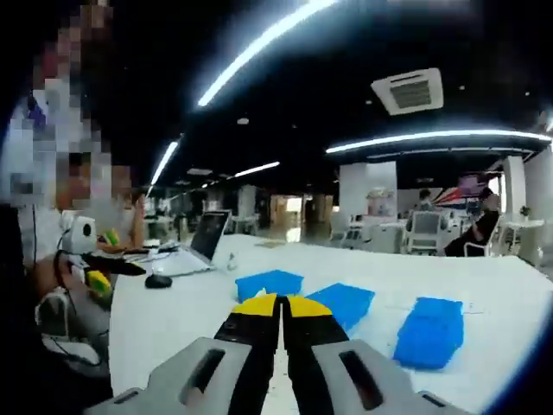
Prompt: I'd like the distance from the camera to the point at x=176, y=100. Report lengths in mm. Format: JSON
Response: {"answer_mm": 2180}

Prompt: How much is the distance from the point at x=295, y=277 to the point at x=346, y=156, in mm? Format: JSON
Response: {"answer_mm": 4775}

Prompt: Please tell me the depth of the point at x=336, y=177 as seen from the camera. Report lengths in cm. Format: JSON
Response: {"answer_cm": 461.5}

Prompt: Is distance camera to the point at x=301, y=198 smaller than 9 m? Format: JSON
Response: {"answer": true}

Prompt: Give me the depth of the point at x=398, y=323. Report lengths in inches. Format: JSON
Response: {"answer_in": 10.7}

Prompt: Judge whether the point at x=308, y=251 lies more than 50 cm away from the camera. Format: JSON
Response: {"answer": true}

